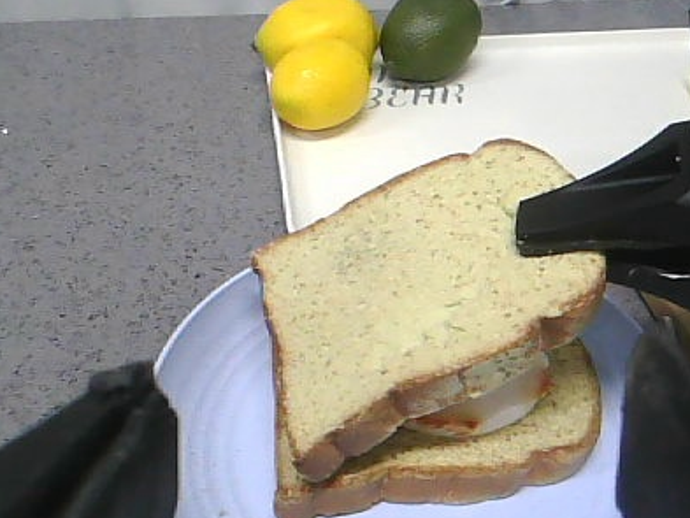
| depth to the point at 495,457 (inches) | 13.4 |
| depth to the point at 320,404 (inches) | 12.6 |
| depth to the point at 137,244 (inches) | 19.2 |
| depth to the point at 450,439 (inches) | 13.6 |
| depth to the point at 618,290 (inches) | 17.8 |
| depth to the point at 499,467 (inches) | 13.4 |
